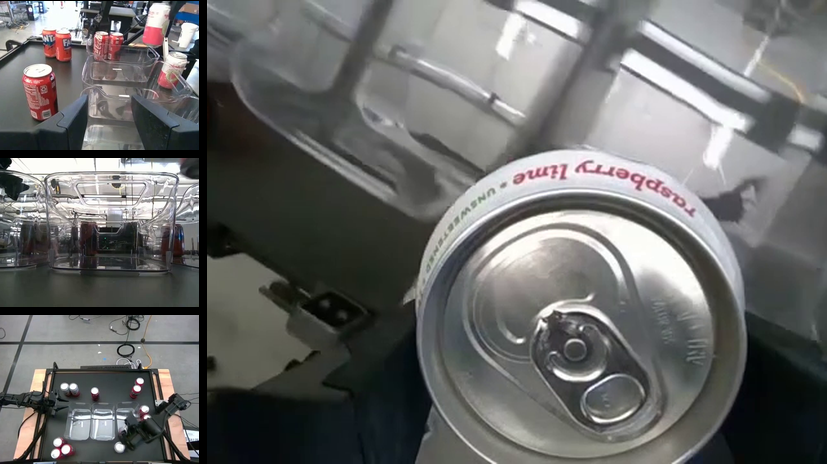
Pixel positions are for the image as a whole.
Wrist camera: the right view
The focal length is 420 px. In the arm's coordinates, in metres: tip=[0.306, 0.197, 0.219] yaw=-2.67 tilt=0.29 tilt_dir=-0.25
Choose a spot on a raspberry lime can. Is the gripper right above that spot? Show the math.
Raspberry lime can: pixel (581, 326)
Spot straight below the gripper: (571, 306)
Error right in the picture ≈ 0.006 m
Error up in the picture ≈ 0.008 m (measured in the arm's xy plane; from this camera angle, the point appears below the landing spot)
Picture right, in the arm's axes = (cos(yaw), sin(yaw)) = (cos(-2.67), sin(-2.67)) = (-0.891, -0.454)
Picture up, in the arm's axes = (-sin(yaw), cos(yaw)) = (0.454, -0.891)
Move = error right · picture right + error up · picture up = 0.006 · (-0.891, -0.454) + 0.008 · (0.454, -0.891) = (-0.002, -0.010) m
Target = tip + move = (0.306, 0.197) + (-0.002, -0.010) = (0.304, 0.187) m
Distance to move = √((-0.002)² + (-0.010)²) = 0.010 m
Lined up (within 0.02 m)? 0.010 < 0.02, so yes
